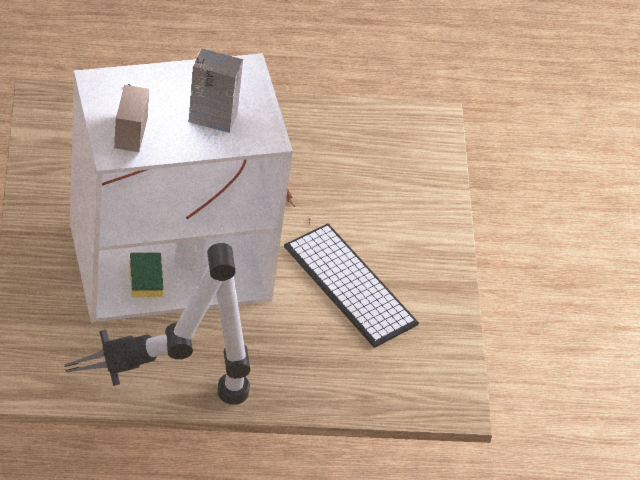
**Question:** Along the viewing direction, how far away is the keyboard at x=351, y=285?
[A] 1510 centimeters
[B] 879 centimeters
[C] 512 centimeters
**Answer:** C

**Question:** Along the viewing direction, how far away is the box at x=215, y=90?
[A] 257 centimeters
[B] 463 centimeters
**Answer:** B

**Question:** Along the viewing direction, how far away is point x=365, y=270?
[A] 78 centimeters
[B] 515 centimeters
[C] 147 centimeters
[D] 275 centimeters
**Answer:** B

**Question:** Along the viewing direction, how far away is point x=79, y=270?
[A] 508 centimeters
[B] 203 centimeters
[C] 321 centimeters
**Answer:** A

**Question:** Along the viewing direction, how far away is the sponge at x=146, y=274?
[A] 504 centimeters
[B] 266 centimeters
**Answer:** A

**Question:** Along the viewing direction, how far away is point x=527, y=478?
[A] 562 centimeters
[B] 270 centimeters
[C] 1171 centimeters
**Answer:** A

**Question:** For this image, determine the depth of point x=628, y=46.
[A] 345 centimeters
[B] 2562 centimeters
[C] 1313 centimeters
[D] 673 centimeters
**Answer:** D

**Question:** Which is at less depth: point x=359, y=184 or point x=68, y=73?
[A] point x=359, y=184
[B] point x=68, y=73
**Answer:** A

